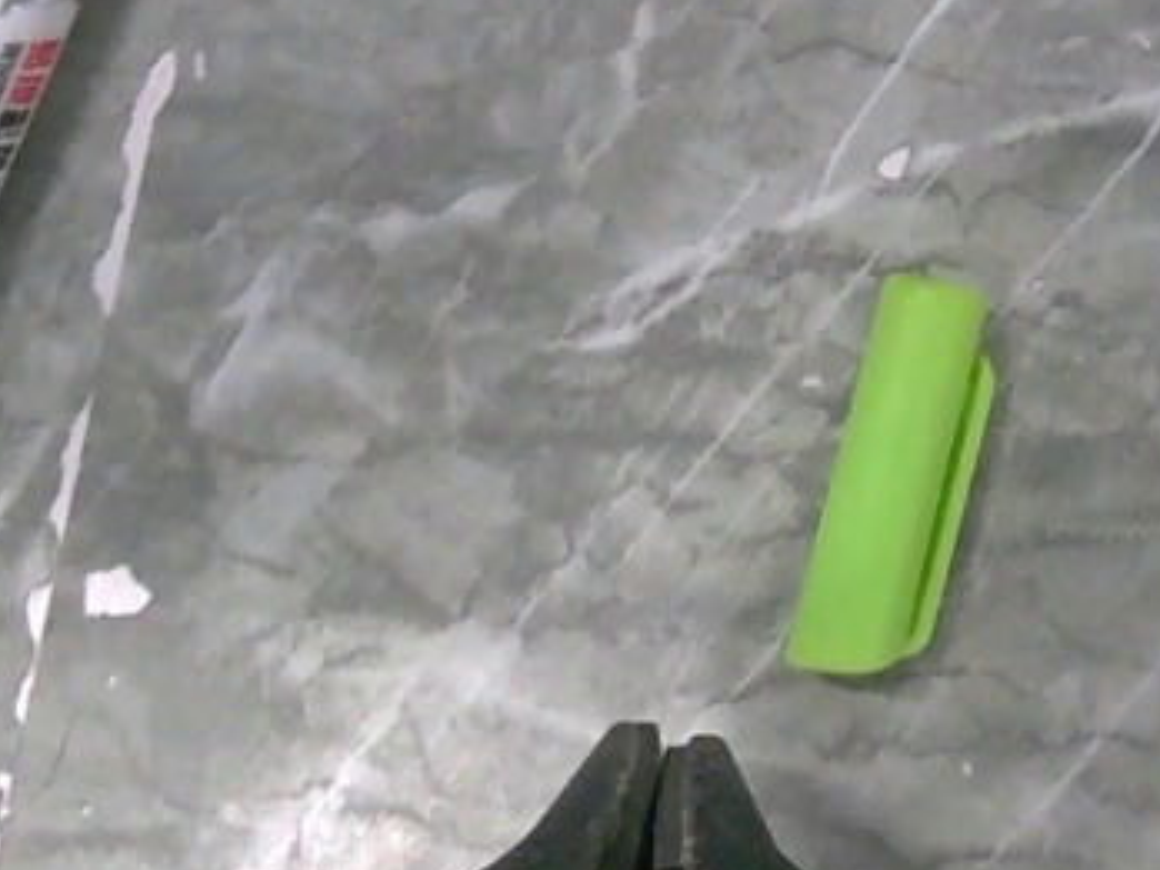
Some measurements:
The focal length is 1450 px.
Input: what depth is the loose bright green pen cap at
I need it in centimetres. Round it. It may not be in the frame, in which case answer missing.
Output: I'd say 15 centimetres.
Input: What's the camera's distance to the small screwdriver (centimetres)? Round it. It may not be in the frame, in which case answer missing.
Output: missing
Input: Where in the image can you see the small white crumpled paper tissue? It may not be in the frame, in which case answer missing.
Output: missing
